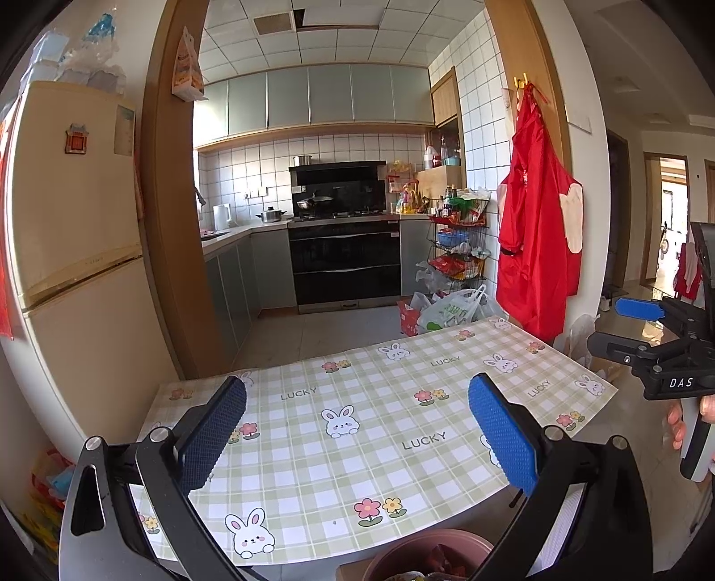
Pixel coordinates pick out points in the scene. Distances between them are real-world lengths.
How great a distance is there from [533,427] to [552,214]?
3.527 ft

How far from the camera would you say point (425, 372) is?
69.8cm

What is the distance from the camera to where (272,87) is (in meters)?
1.84

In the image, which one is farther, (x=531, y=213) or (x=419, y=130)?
(x=419, y=130)

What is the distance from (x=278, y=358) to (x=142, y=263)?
1164mm

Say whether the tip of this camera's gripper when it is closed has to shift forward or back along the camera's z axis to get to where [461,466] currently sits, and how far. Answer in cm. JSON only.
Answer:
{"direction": "forward", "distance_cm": 27.1}

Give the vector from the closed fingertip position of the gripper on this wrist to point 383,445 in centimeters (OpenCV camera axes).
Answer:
(5.4, 25.3, 34.7)

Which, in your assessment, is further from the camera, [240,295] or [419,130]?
[419,130]

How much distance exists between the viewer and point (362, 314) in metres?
2.29

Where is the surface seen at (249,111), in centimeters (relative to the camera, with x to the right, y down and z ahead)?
(-94.2, -164.8, 190.5)

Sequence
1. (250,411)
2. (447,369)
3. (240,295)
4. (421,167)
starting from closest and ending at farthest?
(250,411), (447,369), (240,295), (421,167)

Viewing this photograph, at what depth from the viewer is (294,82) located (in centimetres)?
185.0

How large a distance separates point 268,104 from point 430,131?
1.54 m

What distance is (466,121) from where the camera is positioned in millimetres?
1585

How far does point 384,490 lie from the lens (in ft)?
1.24

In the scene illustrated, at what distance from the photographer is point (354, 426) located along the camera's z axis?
1.750 feet

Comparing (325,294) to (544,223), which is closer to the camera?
(544,223)

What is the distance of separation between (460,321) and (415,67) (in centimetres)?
235.7

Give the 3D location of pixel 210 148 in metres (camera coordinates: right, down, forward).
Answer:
(-1.399, -1.433, 2.108)

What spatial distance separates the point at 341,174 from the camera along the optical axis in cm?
240.8

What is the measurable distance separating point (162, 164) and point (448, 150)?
80.54 inches

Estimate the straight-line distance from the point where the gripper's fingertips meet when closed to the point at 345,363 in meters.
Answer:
0.66

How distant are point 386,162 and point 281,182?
3.393 ft

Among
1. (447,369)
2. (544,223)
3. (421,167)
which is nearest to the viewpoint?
(447,369)

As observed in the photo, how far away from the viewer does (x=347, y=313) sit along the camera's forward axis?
231.6cm

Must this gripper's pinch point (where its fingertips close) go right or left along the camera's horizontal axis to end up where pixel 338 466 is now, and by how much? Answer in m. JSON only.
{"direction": "left", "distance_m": 0.031}

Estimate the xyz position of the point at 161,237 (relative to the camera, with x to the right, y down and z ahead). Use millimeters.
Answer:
(-619, -188, 702)
